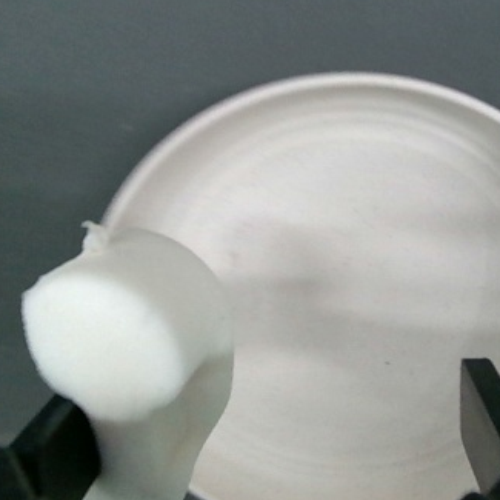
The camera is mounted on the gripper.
Is the plate at [393, 233] rightward of where the gripper currently is?
Answer: yes
What is the depth gap between the gripper fingertips and the plate at [393, 233], along the approach direction only, in centimetres?
Answer: 7.5 cm along the approach axis.
vertical distance from gripper axis to the plate at [393, 233] (tool frame), in centimetres?
Answer: Around 3.3 cm up, I think.
